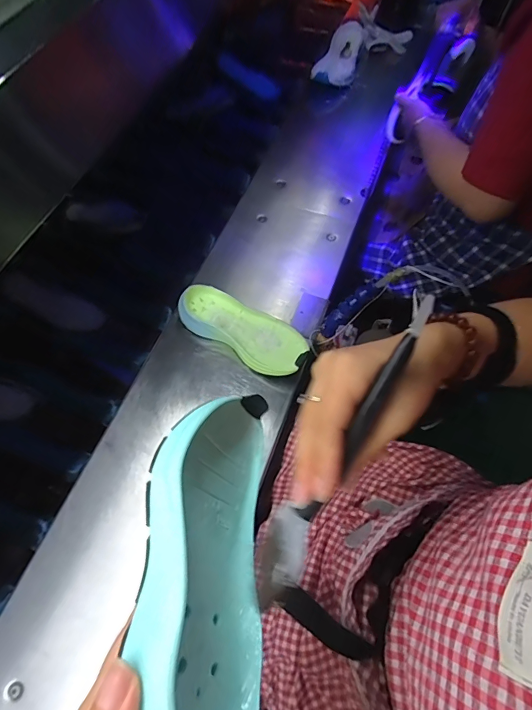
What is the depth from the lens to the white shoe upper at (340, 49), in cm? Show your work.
Edge pixels: (350, 20), (330, 85)
True span across the line of sight ≈ 17.4 cm
Apparent span = sqrt((350 - 330)^2 + (85 - 20)^2) = 68 px
Focal length ≈ 400 px
Depth = focal length * true span / apparent span = 400 * 17.4 / 68 = 102.4 cm
